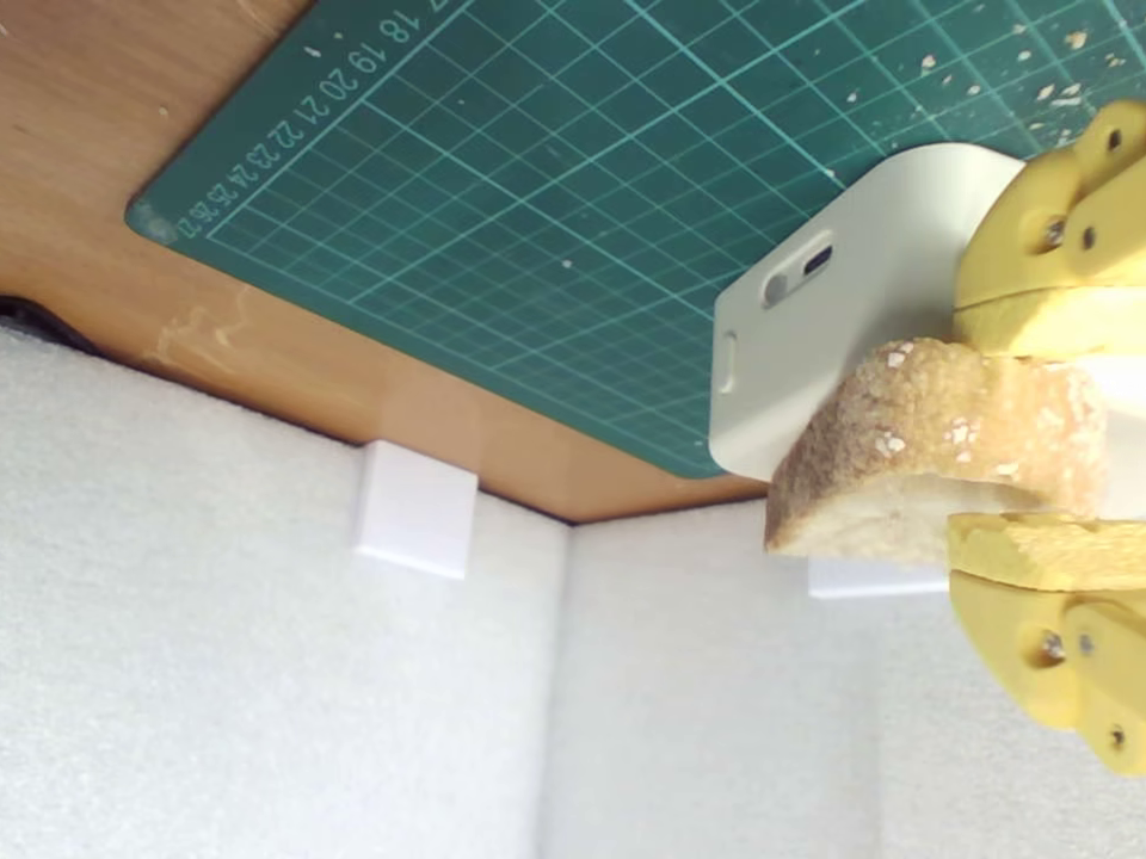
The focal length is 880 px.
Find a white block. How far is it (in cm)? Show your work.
Position in the image: (420, 490)
Endpoints: (407, 565), (422, 455)
Size in pixels = √((422 − 407)² + (565 − 455)²) = 111 px
Physical size ≈ 6.7 cm
Distance = focal length × physical size / size in pixels = 880 × 6.7 / 111 = 53.1 cm
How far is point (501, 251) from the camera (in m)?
0.312
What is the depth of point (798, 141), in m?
0.243
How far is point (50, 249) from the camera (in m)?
0.363
